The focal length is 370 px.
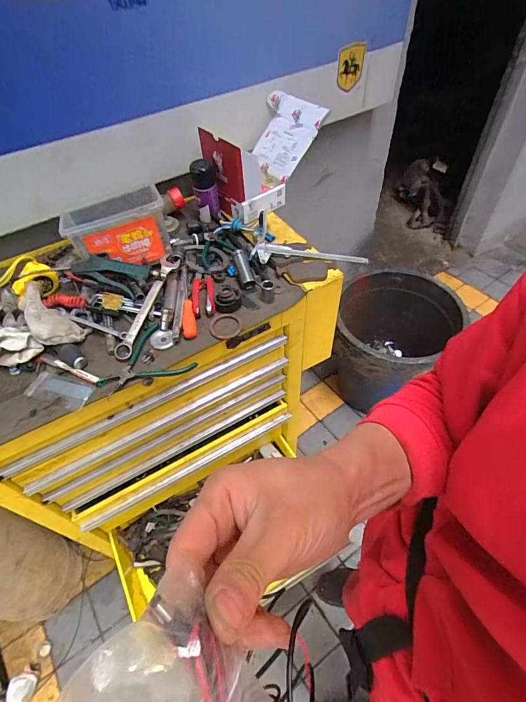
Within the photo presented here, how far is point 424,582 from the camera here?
359 mm

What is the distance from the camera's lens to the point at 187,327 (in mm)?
687

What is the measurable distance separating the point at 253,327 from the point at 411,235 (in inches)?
79.34

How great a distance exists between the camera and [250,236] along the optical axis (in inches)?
33.94

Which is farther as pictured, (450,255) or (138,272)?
(450,255)

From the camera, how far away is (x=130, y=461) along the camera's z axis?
33.88 inches

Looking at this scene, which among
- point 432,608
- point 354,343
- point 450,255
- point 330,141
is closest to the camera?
point 432,608

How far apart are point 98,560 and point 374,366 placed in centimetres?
127.8

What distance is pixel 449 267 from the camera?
7.191 ft

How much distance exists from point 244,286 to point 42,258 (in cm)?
49.9

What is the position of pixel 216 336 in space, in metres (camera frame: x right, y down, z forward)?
(-0.087, -0.027, 0.684)

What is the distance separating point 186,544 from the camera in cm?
18.9

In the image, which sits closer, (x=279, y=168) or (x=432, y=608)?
(x=432, y=608)

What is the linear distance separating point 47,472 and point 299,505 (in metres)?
0.69

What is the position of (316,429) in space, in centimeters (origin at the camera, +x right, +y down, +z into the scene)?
(24.2, 36.1, 168.2)

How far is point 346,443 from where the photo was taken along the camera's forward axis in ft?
0.92

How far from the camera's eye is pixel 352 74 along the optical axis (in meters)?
0.92

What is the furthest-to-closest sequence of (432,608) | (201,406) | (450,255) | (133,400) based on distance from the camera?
1. (450,255)
2. (201,406)
3. (133,400)
4. (432,608)

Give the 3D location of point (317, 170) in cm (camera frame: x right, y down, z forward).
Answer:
(17.2, -57.1, 117.7)

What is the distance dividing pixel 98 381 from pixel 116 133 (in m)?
0.64

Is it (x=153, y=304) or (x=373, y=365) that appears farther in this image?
(x=373, y=365)

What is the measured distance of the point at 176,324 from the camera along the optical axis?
0.69m

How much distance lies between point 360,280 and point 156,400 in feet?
3.50
